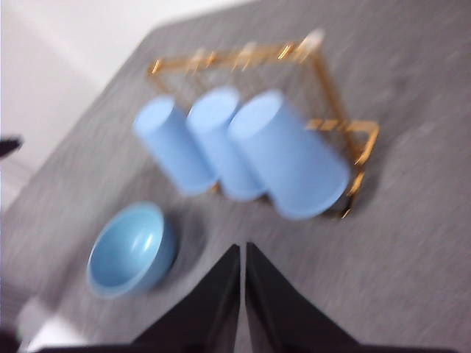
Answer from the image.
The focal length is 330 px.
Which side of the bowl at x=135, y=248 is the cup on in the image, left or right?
Right.

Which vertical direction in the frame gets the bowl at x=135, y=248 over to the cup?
Up.

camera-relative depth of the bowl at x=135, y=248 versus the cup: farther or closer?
Farther.

